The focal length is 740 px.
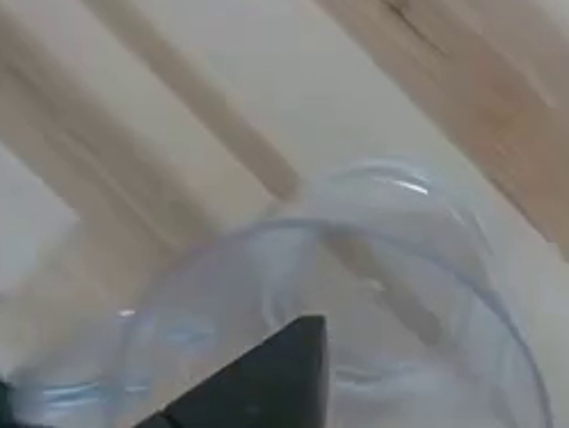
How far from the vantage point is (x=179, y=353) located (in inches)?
8.57

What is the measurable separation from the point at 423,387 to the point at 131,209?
0.309 feet

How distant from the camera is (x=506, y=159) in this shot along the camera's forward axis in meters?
0.187

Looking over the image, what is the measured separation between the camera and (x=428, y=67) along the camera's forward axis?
0.612 feet

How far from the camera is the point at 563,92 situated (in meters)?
0.180

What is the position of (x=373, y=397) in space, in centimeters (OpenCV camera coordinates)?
(2.6, 5.2, 20.9)

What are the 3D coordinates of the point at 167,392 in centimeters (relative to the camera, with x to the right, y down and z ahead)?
(-3.2, 5.1, 22.1)

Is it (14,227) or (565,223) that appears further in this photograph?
(14,227)

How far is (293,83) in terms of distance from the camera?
19.5 centimetres

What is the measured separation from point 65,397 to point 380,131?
12.0 cm

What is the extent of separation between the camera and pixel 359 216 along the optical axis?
0.198 metres

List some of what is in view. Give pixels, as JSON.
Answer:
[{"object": "glass wall", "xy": [529, 397]}]

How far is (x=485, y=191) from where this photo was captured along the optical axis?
0.190m

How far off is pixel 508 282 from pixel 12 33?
14.7 cm

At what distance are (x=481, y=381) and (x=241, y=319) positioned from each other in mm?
69

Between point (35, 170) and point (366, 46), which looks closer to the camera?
point (366, 46)

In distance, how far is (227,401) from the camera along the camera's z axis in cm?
7.8
